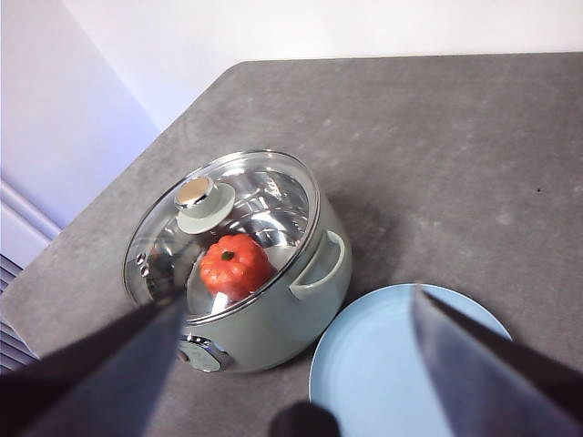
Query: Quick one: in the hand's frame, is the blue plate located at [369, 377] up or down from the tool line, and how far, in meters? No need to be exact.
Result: Down 0.23 m
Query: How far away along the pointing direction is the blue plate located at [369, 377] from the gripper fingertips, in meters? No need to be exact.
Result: 0.22 m
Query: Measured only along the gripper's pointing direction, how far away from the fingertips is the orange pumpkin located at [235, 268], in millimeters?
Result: 287 mm
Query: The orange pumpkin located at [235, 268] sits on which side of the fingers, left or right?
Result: Left
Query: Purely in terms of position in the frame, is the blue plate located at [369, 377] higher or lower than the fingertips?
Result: Lower
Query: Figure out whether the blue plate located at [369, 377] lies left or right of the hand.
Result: Right
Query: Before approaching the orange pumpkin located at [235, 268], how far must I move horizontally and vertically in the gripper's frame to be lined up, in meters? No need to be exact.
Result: Left 0.07 m; down 0.14 m
